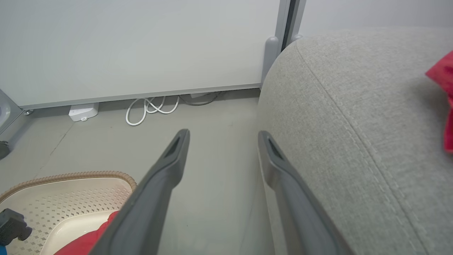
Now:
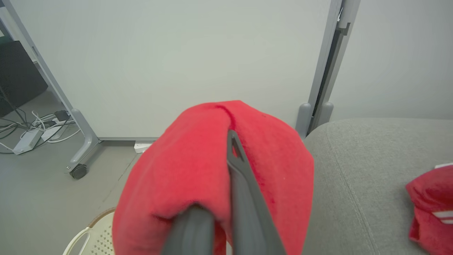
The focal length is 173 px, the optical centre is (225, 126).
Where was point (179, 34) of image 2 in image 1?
out of view
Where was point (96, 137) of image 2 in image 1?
[17, 106]
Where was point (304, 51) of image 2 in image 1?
out of view
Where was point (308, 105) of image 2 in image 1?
[275, 38]
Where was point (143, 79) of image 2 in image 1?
[51, 12]
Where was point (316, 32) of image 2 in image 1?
out of view
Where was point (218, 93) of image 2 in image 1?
[160, 27]
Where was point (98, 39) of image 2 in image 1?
out of view
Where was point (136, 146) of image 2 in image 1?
[71, 113]
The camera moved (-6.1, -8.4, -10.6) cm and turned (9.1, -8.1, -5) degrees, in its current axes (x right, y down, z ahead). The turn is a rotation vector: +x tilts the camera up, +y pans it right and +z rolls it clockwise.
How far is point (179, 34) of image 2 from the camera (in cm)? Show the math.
Same point in image 1: out of view, so can't triangulate
Depth: about 50.8 cm
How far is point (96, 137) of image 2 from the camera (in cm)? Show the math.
Same point in image 1: (17, 106)
Lens distortion: too large to triangulate
Depth: about 80.6 cm
